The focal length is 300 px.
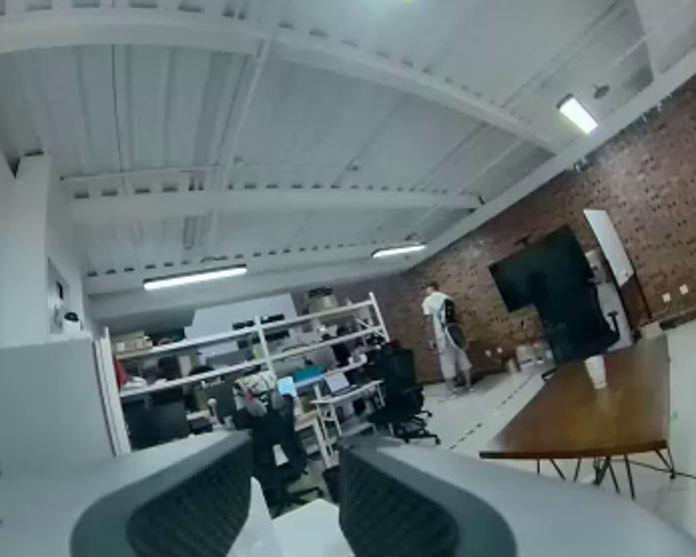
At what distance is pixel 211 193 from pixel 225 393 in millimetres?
2032

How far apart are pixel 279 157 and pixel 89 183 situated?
160.3 centimetres

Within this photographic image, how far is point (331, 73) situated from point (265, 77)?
461mm

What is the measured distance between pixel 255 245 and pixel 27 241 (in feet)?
9.67

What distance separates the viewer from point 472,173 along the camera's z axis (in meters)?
4.05

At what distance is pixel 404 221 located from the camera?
4.99 meters

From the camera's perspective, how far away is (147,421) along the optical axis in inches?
98.87

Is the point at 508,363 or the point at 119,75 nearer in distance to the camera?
the point at 119,75

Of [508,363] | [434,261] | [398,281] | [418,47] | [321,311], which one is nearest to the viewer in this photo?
[418,47]

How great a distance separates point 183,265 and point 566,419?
13.667ft

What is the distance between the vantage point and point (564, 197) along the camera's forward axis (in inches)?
157.44

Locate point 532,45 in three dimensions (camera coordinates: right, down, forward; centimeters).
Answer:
(161.1, -192.8, 205.8)

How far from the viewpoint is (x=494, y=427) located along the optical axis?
293.6cm

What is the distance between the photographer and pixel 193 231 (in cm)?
308.1

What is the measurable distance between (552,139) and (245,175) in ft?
12.99

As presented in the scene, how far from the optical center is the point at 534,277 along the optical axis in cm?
381.4

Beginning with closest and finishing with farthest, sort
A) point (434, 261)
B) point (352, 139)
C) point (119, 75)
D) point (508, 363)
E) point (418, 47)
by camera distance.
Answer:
point (119, 75) < point (418, 47) < point (352, 139) < point (508, 363) < point (434, 261)

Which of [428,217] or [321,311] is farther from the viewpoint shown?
[428,217]

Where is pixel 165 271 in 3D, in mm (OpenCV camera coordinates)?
(-2406, -107, 3562)

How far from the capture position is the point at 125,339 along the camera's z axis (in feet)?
9.34

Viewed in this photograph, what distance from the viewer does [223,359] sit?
4571 mm

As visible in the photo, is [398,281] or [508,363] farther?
[398,281]

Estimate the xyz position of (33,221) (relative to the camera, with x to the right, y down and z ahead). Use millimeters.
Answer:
(-1780, -355, 1170)
